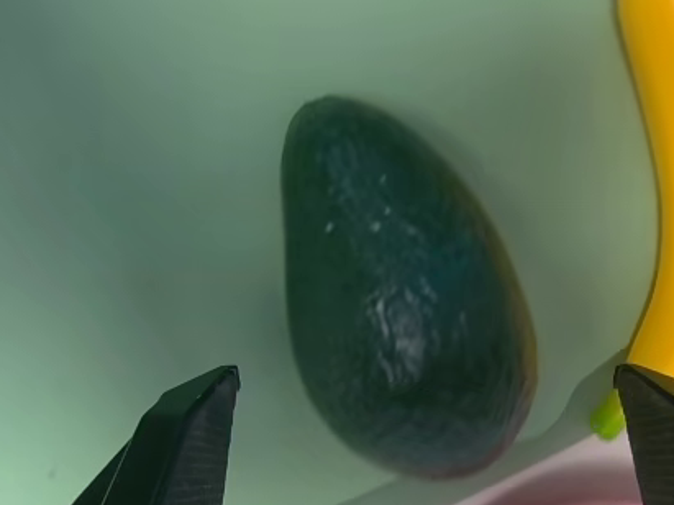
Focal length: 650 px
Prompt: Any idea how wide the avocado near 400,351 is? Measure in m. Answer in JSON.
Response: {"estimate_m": 0.056}

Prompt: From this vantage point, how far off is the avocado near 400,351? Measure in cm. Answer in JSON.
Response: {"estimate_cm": 14.3}

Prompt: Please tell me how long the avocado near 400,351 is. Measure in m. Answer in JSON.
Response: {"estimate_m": 0.096}

